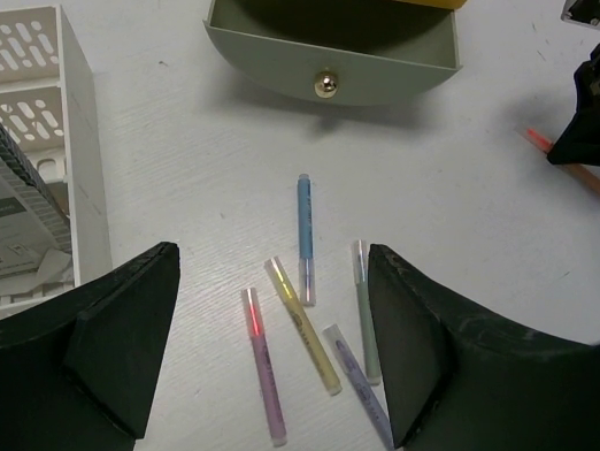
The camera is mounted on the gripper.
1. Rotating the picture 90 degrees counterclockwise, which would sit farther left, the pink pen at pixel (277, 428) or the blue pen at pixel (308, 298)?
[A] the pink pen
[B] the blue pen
[B] the blue pen
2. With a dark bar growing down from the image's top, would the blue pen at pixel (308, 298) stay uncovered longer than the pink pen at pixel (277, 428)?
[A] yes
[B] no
[B] no
